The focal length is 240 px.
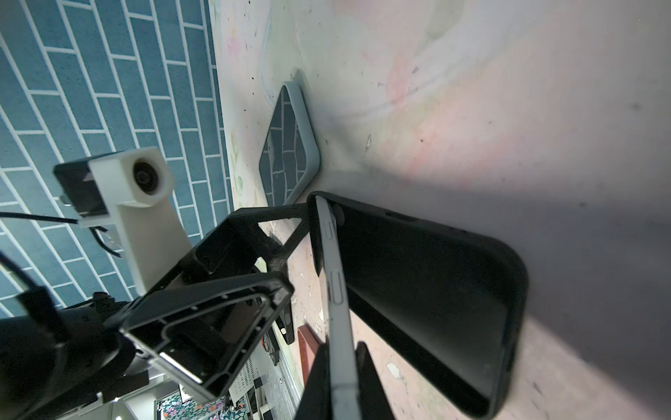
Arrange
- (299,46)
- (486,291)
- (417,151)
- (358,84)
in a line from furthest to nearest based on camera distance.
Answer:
1. (299,46)
2. (358,84)
3. (417,151)
4. (486,291)

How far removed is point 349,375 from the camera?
2.71 inches

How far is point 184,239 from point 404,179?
164mm

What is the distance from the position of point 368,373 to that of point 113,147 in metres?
0.67

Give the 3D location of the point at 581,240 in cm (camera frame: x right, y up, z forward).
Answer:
(6.8, -0.6, 6.7)

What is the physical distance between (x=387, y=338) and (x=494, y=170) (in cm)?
10.3

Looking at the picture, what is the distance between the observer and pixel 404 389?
0.491 ft

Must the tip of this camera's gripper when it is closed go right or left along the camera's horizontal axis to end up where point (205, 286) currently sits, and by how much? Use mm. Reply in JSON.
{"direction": "left", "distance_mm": 70}

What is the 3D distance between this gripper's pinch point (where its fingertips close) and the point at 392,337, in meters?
0.05

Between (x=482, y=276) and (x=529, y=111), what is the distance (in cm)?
5.3

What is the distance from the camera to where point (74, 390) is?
0.14 m

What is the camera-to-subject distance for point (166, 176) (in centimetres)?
15.0

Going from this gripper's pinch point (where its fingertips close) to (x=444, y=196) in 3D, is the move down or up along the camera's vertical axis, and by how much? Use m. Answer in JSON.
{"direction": "up", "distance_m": 0.060}

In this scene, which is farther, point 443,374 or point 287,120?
point 287,120

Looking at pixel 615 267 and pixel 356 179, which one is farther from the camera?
pixel 356 179

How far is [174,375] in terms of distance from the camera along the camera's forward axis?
0.380 ft

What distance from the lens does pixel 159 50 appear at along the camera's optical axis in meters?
0.46

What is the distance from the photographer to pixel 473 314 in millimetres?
93

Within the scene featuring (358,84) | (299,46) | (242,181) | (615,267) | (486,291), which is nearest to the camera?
(615,267)

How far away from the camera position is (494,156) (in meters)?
0.08

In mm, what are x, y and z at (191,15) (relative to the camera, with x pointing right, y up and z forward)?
(-291, 370, 458)

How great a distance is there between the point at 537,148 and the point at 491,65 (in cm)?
2.9

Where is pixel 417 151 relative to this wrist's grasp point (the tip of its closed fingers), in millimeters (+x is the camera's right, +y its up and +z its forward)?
(36, 79, 13)

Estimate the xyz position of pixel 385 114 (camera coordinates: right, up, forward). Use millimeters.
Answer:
(22, 49, 119)

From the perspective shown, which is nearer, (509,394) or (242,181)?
(509,394)

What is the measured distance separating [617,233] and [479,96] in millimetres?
54

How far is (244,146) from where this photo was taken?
397 millimetres
